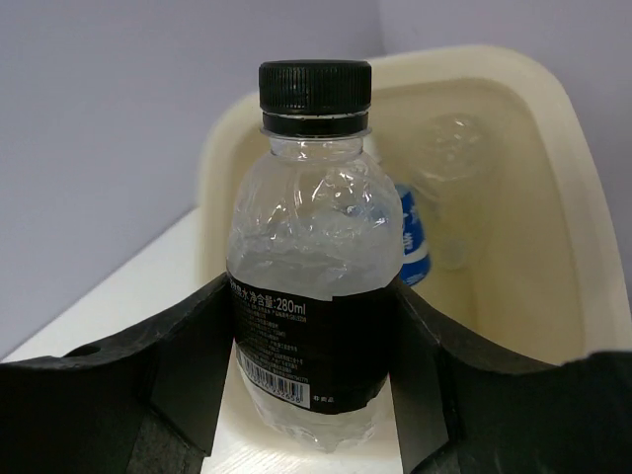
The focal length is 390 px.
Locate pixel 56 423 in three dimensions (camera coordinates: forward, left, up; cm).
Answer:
(5.4, 3.8, -2.7)

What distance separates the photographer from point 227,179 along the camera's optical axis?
0.234m

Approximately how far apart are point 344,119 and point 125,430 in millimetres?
86

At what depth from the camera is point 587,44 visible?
25.3cm

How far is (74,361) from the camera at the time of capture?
66mm

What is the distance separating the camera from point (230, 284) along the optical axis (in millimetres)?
133

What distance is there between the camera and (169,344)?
3.30 inches

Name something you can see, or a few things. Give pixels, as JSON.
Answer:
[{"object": "clear crinkly bottle", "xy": [449, 158]}, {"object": "short clear plastic bottle", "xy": [311, 227]}, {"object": "blue-labelled bottle", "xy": [413, 242]}]

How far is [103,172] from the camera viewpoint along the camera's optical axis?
392 millimetres

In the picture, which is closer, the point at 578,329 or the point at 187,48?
the point at 578,329

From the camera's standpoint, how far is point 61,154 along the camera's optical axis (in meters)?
0.349

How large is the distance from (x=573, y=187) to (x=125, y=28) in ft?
1.078

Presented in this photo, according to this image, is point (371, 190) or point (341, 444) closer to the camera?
point (371, 190)

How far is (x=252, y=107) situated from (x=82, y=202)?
0.271 metres

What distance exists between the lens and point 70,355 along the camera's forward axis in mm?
74

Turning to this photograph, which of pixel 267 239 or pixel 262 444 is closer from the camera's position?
pixel 267 239

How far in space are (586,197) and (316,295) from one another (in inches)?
6.30

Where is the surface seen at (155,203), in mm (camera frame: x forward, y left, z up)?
(476, 209, 37)
